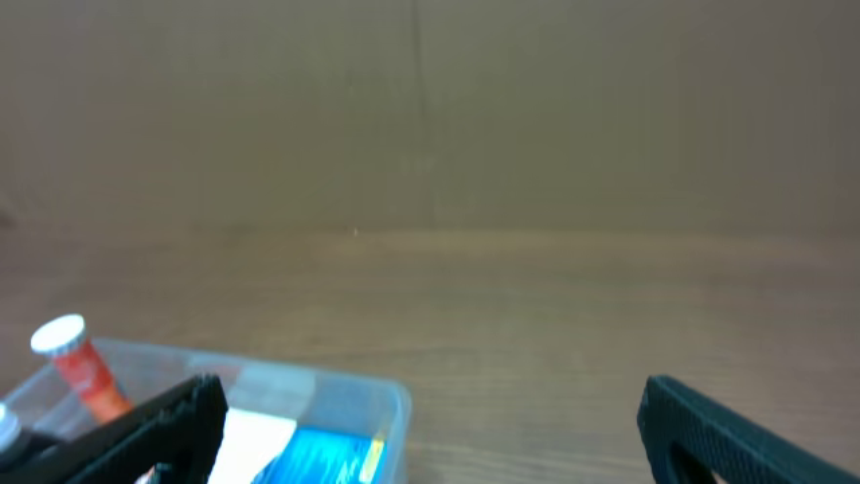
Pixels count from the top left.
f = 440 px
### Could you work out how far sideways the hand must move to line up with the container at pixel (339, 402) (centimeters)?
From here, 7.2 centimeters left.

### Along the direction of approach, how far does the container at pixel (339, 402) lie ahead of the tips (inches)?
7.7 inches ahead.

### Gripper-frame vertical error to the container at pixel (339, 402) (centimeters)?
It's 19.5 centimeters down.

